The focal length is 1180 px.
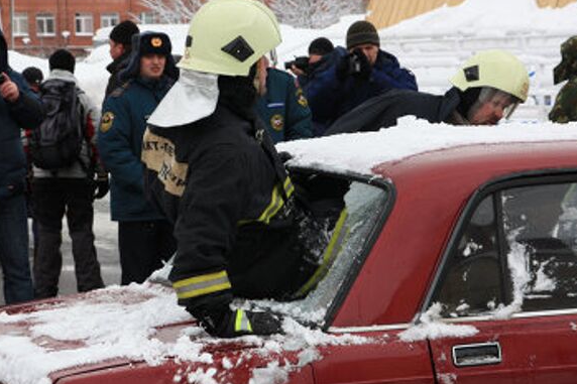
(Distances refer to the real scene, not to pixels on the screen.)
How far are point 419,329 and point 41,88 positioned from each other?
5.48 meters

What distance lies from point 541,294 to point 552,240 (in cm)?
18

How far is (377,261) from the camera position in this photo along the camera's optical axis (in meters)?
3.43

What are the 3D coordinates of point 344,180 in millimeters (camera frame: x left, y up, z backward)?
(-186, 37, -3920)

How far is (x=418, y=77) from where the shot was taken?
2146 cm

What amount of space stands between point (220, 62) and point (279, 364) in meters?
1.04

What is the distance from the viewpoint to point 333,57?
8.01 meters

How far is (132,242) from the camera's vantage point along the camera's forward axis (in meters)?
6.84

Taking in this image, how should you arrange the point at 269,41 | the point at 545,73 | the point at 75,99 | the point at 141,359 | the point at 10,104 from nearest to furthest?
the point at 141,359, the point at 269,41, the point at 10,104, the point at 75,99, the point at 545,73

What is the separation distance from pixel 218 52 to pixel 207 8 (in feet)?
0.65

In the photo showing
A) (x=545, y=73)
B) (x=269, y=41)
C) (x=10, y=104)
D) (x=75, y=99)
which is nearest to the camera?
(x=269, y=41)

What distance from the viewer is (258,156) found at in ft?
12.2

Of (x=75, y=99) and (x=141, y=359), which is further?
(x=75, y=99)

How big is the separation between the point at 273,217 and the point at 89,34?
225 ft

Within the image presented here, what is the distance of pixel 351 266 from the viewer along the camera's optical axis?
3471mm

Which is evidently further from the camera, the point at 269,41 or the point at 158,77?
the point at 158,77

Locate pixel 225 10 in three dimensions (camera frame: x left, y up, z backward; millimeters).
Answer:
(205, 591, -3851)

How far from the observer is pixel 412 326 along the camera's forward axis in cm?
340

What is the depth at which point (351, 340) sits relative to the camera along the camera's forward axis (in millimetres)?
3347

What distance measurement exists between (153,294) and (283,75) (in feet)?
9.67

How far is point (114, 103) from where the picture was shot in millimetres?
6930

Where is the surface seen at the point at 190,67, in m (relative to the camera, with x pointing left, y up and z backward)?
(0.32, 0.40, -3.79)

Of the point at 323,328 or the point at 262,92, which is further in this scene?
the point at 262,92
